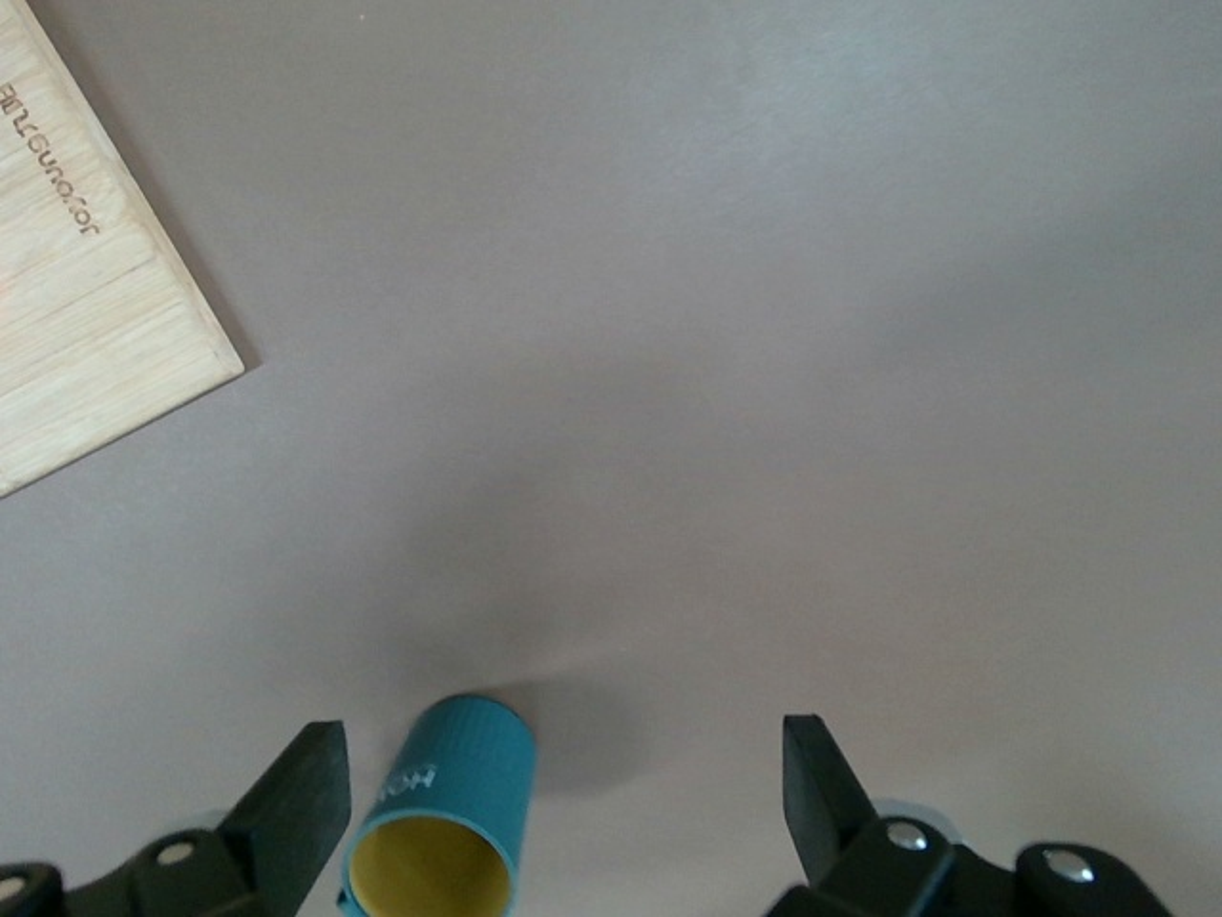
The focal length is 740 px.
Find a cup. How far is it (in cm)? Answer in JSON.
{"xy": [445, 814], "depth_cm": 31.4}
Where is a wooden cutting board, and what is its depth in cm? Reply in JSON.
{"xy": [77, 323], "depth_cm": 36.5}
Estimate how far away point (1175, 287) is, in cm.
35.3
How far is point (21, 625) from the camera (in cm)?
42.0
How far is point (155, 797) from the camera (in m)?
0.449
